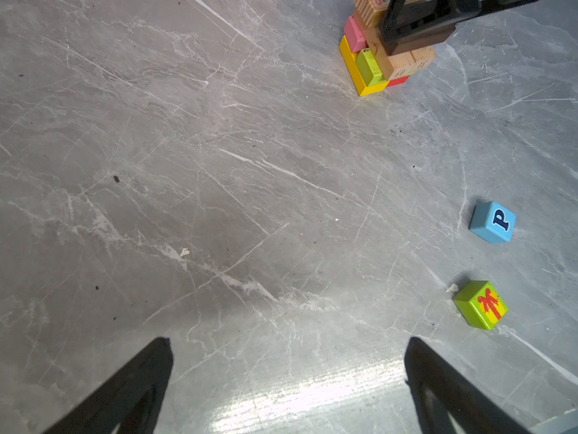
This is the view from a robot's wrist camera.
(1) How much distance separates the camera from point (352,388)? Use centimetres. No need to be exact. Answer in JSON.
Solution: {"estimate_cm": 20}
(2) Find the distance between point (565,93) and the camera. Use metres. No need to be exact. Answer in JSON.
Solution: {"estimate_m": 0.31}
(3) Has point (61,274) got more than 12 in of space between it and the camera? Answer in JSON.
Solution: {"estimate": false}
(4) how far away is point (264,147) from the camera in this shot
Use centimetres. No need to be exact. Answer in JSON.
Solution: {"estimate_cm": 23}
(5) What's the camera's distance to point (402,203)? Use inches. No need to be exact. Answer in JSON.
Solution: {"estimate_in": 10}
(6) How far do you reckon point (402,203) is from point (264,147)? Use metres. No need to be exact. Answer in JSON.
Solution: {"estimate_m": 0.15}
